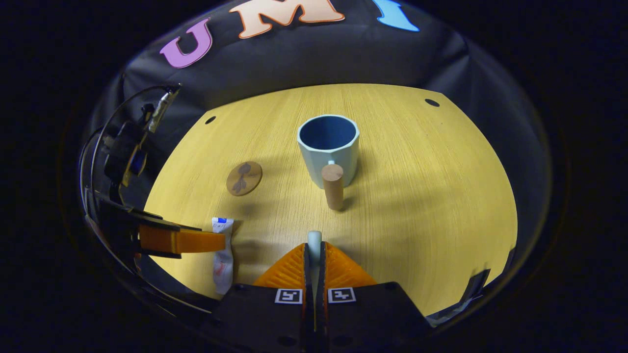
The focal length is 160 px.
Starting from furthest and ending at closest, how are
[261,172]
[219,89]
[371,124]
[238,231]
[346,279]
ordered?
[219,89] → [371,124] → [261,172] → [238,231] → [346,279]

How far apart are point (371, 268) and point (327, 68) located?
605 millimetres

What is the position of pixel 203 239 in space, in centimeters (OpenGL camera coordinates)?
(-12.5, -7.5, -13.2)

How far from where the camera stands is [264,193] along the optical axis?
0.239 m

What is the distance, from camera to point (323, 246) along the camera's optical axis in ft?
0.389

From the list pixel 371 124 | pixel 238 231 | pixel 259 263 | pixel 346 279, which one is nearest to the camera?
pixel 346 279

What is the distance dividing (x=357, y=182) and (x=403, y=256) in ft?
0.453

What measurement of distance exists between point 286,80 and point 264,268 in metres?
0.602

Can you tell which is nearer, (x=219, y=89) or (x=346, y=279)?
(x=346, y=279)

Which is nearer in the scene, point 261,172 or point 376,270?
point 376,270

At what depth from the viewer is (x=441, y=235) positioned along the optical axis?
0.505 feet

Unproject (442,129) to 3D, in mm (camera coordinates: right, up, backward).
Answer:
(310, 140, -262)

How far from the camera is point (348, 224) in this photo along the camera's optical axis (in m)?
0.192

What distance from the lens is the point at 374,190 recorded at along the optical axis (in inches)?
8.38

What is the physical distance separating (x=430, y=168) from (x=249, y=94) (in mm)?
631

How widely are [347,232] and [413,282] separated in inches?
5.08

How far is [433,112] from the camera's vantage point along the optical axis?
302mm

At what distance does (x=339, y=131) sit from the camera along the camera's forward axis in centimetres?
19.7

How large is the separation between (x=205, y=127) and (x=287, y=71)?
0.362 metres

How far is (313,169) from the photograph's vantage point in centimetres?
19.0

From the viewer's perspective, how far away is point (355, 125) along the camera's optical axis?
163 mm

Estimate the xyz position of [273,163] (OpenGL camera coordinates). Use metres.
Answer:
(-0.074, 0.034, -0.272)

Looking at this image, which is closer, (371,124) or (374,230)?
(374,230)
